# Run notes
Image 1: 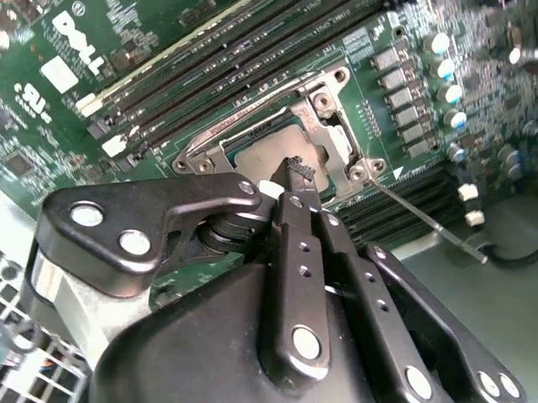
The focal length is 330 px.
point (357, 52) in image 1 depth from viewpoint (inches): 6.2
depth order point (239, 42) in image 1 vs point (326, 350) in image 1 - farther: point (239, 42) in image 1
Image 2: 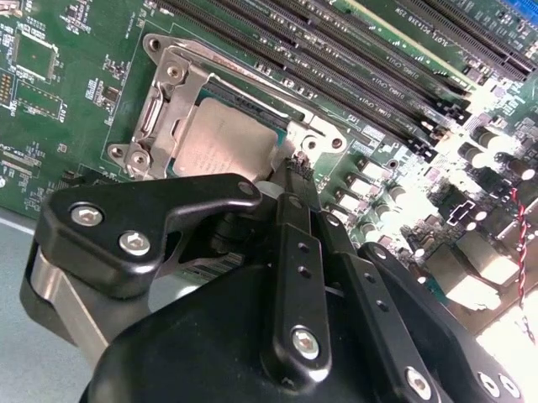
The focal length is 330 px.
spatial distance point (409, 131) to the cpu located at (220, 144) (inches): 3.6
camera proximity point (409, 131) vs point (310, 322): point (310, 322)
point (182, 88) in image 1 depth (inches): 6.2
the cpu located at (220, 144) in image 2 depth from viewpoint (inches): 6.1
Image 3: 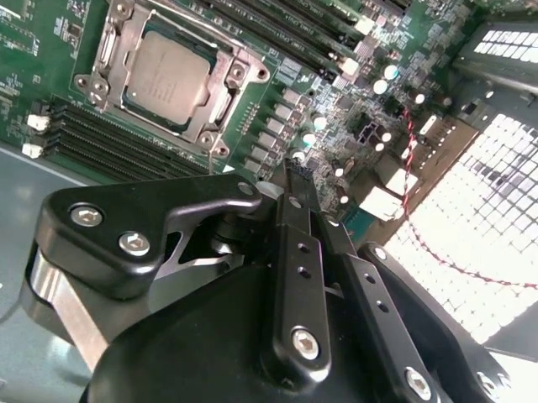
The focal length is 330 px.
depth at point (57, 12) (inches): 7.2
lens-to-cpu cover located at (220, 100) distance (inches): 7.8
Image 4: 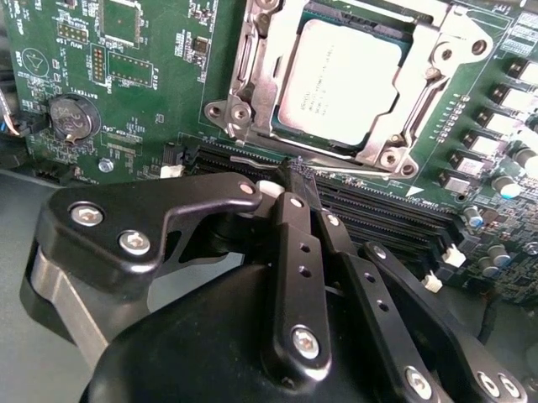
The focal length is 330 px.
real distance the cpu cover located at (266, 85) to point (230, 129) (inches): 1.1
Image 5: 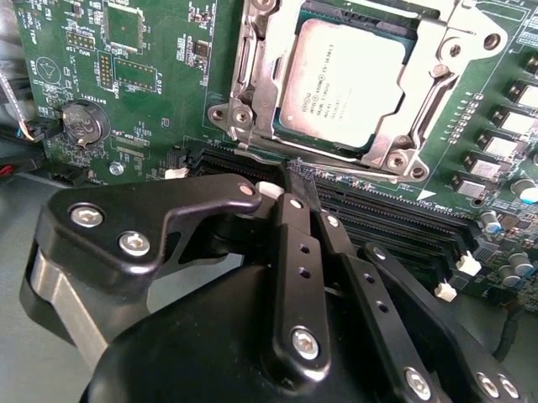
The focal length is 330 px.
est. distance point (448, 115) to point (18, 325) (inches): 7.3
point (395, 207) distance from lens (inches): 6.3
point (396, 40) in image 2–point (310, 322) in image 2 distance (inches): 4.9
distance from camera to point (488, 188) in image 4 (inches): 6.2
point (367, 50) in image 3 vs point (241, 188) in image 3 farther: point (367, 50) in image 3
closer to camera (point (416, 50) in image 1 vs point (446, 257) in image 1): point (416, 50) in image 1
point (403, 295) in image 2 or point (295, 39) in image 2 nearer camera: point (403, 295) in image 2
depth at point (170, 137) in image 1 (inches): 6.7
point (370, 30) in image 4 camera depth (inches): 4.9
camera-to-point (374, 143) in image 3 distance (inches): 8.2
